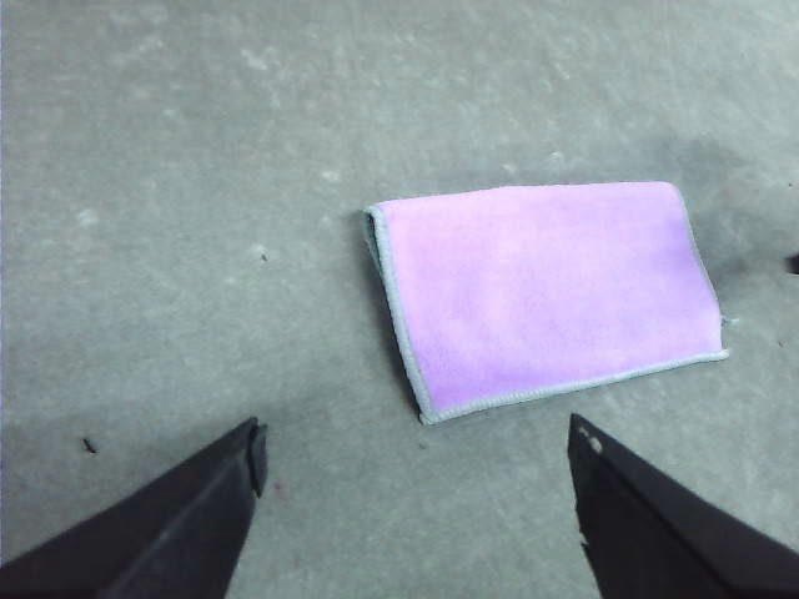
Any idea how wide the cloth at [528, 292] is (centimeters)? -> I'd put it at 13.0 cm.
